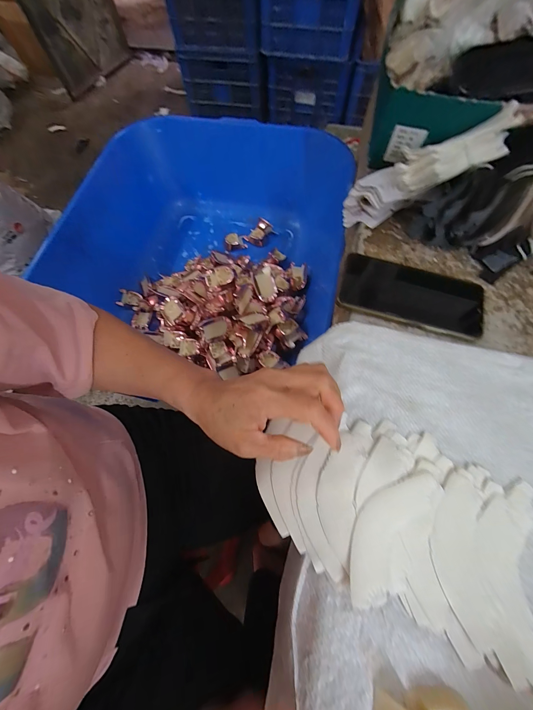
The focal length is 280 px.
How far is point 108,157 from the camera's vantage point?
0.587 m

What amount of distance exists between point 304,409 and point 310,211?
67.7cm

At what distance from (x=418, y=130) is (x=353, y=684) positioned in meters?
0.572

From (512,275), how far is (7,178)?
2.012 meters

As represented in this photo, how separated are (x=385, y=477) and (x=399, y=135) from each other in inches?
16.85

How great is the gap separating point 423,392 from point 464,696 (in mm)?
227

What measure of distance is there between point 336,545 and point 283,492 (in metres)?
0.058

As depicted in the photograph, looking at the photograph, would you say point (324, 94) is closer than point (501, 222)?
No

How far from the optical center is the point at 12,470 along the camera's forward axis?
16.5 centimetres

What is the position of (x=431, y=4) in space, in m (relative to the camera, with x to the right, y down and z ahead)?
(0.207, -0.438, 0.348)

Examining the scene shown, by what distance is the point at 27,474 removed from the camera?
173mm

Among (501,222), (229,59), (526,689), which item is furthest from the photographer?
(229,59)

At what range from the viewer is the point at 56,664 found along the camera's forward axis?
0.642 feet

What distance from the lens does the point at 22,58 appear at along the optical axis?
1.522 m

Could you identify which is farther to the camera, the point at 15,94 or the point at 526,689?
the point at 15,94

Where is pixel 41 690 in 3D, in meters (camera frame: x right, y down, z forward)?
(-0.152, 0.228, 0.189)

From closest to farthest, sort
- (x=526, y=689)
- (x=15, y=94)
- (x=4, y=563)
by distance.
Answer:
(x=4, y=563) < (x=526, y=689) < (x=15, y=94)

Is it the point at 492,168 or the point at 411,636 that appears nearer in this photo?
the point at 411,636

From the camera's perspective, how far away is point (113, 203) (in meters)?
0.611

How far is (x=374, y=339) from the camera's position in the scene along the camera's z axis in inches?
12.03

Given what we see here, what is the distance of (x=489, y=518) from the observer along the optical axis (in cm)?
24.2

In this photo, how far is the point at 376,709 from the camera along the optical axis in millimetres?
198

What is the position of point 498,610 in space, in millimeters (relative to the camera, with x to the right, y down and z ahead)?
(179, 198, 215)
